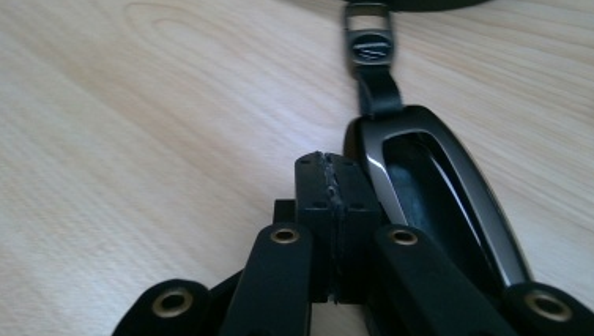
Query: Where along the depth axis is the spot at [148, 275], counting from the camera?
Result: 10.6 cm
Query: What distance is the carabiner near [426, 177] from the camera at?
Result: 9.3 cm
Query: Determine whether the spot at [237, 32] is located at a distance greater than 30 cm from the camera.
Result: No
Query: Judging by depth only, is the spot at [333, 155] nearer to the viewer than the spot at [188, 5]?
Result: Yes
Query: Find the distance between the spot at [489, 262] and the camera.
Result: 7.9 cm
